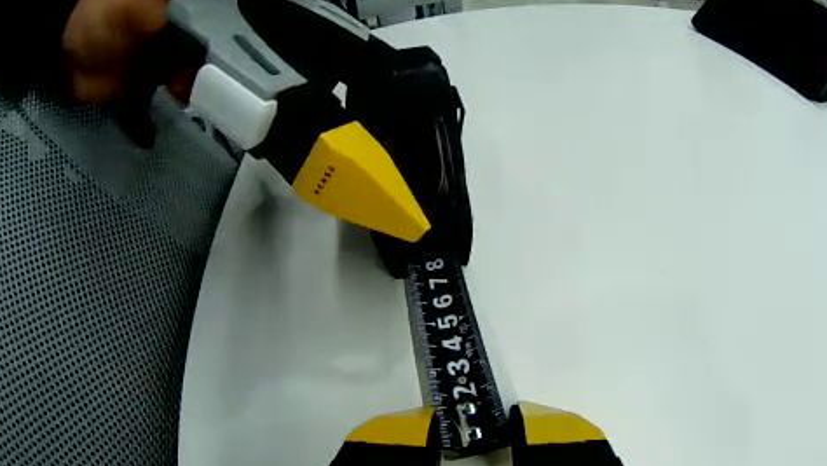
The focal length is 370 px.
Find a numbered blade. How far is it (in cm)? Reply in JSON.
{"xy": [447, 337], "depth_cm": 13.4}
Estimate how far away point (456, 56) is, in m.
0.342
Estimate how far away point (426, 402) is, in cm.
12.5
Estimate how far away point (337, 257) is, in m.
0.182
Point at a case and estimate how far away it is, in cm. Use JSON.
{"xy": [424, 126], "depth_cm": 13.5}
